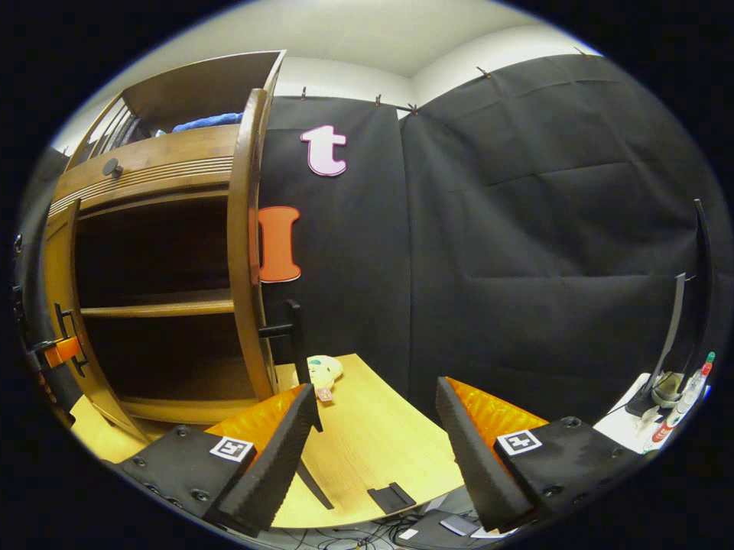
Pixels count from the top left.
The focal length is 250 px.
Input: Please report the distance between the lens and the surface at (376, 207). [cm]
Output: Approximately 90.0 cm.
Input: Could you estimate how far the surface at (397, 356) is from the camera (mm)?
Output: Approximately 926 mm.
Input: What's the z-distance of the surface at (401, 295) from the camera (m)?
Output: Approximately 0.937 m.
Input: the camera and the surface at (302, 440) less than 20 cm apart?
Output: Yes.
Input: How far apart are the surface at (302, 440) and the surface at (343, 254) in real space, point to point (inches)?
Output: Approximately 30.3 in.
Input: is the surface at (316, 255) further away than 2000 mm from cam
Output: No.
